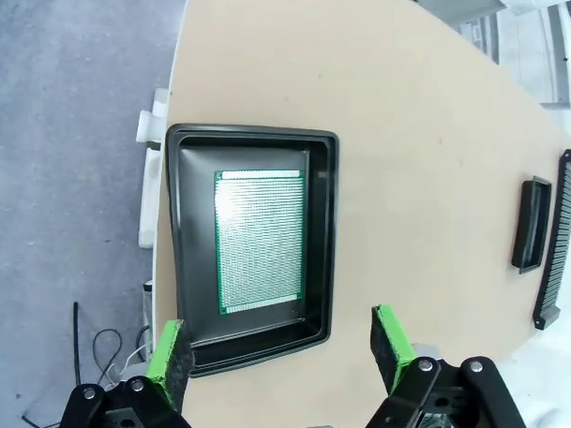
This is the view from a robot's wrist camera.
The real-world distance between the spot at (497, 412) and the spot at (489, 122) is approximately 0.497 m.
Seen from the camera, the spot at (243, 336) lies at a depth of 0.285 m.
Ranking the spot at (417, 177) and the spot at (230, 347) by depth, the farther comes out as the spot at (417, 177).
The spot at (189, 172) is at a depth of 0.246 m.
